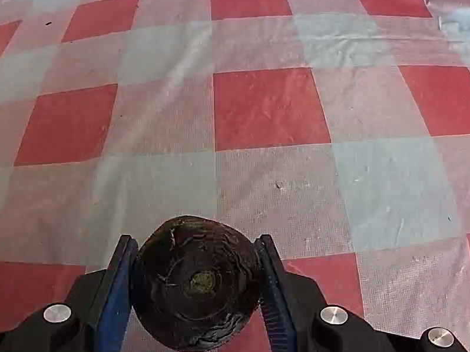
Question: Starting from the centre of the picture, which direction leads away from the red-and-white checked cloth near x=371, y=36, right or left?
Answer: left

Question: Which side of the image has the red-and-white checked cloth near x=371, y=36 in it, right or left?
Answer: right

